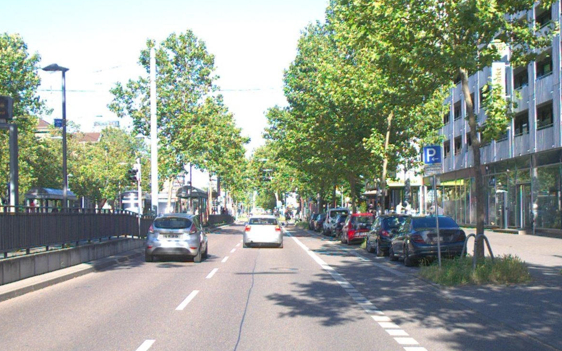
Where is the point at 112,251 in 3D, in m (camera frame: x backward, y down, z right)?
(-24.37, 2.28, -5.30)

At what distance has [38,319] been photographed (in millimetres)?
10334

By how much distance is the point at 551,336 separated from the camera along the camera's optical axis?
373 inches

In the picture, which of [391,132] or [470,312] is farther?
[391,132]

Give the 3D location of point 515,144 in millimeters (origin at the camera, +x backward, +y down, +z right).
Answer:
(-49729, -1926, 15031)

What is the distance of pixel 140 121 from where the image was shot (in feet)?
152

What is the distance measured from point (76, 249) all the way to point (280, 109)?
24276 millimetres

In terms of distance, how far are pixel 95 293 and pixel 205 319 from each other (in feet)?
12.7

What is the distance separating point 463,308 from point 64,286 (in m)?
7.56

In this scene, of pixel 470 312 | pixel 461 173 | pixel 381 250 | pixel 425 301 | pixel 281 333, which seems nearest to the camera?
pixel 281 333

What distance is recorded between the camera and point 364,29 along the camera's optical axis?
17.6 m

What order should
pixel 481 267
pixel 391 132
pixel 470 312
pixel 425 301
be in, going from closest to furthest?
pixel 470 312 < pixel 425 301 < pixel 481 267 < pixel 391 132

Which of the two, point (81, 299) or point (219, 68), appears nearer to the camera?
point (81, 299)

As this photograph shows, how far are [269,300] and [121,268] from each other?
7719 mm

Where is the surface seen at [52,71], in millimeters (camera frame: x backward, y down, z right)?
(-20655, -2626, -6027)

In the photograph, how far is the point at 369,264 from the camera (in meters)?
23.0

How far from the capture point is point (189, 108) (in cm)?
4830

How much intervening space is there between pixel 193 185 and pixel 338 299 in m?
46.3

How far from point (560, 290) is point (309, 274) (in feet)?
20.9

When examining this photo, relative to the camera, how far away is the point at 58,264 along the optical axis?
1807cm

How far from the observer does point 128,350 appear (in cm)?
822

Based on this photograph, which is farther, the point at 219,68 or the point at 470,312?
the point at 219,68

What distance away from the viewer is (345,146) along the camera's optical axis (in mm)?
43604
